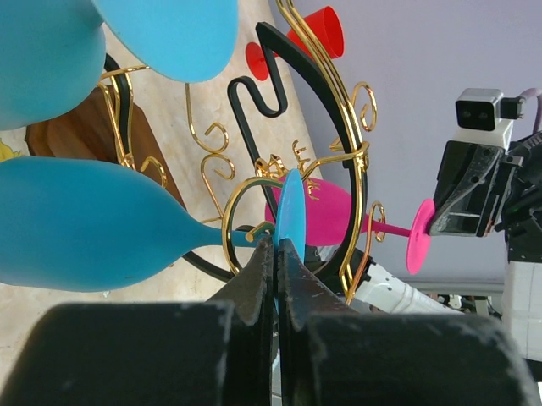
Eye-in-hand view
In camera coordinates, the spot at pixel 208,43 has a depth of 13 centimeters.
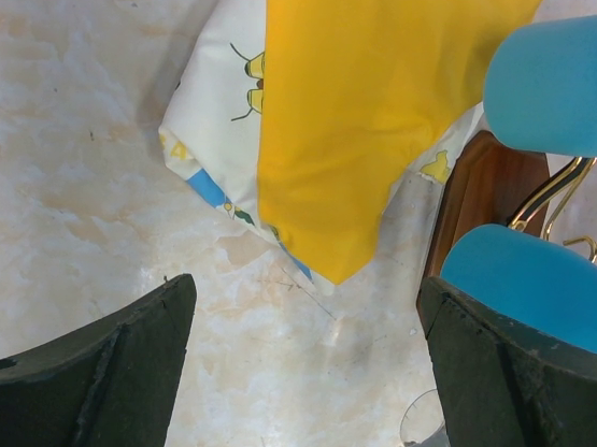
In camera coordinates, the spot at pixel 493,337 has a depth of 9 centimeters.
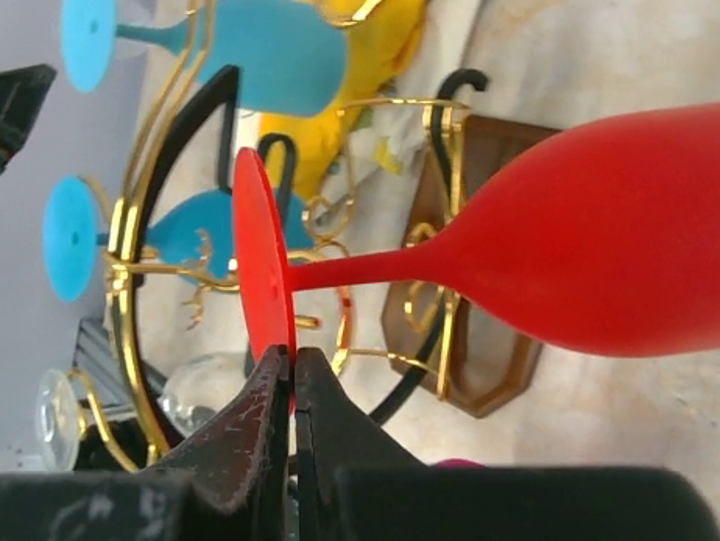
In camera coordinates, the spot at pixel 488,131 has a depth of 46 centimeters.
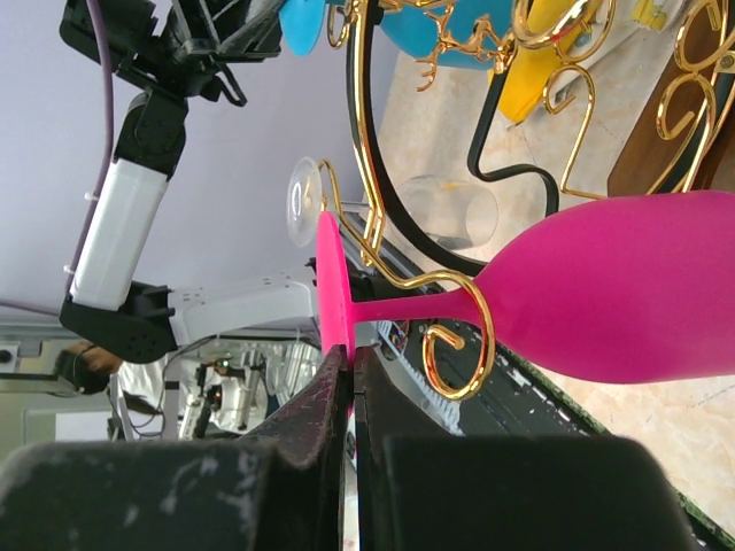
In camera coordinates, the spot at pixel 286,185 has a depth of 88 centimeters.
